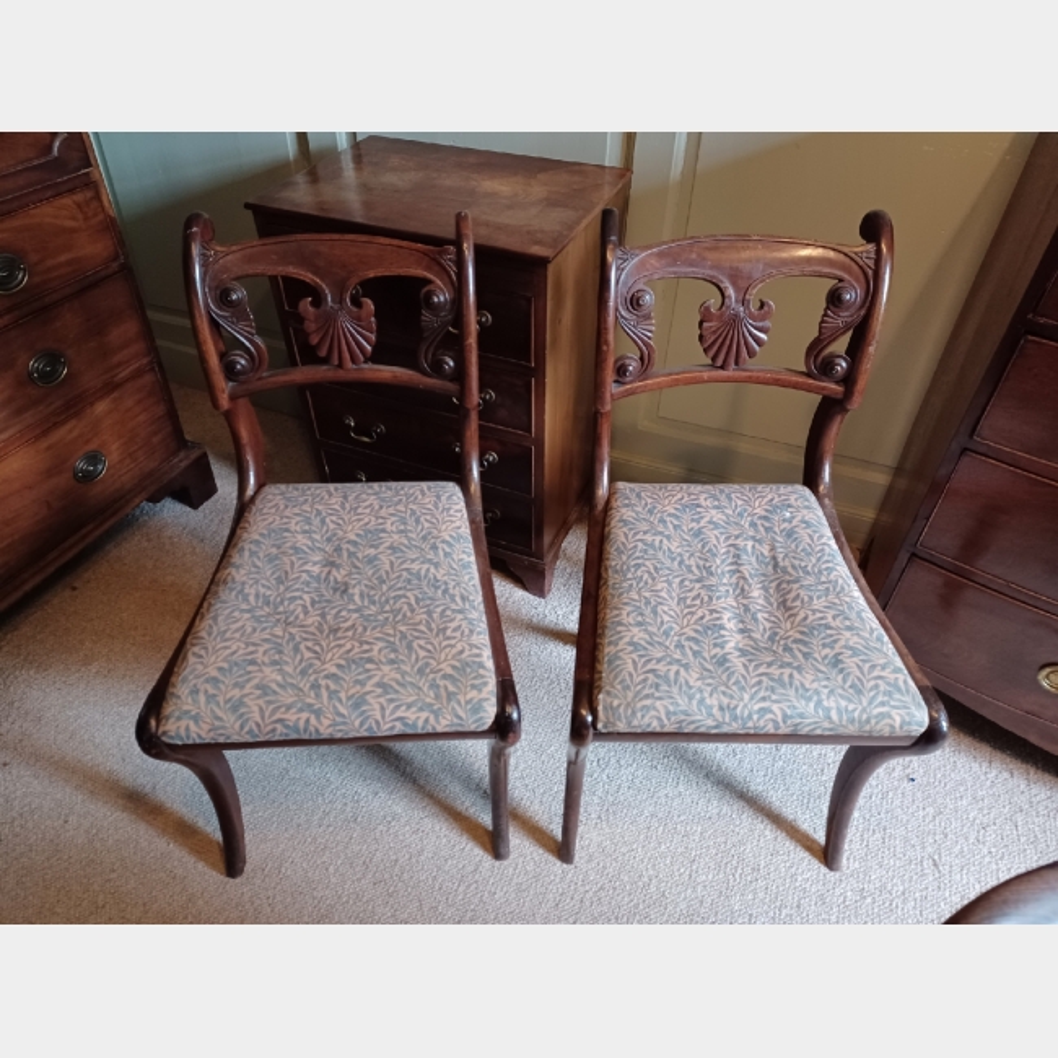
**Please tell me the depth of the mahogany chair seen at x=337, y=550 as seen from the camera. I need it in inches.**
About 58 inches.

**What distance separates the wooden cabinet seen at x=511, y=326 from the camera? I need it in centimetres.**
About 162 centimetres.

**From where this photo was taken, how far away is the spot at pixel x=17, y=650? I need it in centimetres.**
About 189 centimetres.

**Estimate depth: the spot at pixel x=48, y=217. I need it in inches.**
About 66 inches.

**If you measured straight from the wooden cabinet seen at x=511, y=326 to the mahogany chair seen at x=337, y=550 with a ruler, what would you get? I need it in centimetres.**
About 43 centimetres.

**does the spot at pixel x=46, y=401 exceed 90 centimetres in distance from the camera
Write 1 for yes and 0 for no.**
1

